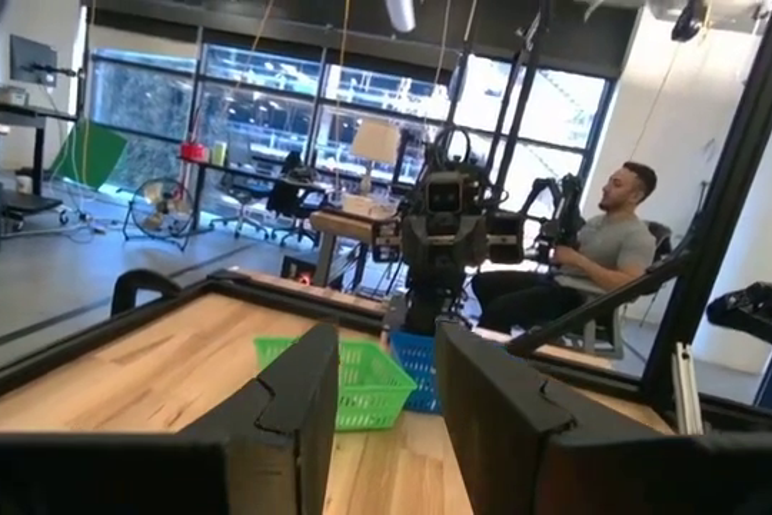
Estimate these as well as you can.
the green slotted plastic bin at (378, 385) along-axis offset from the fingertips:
0.303 m.
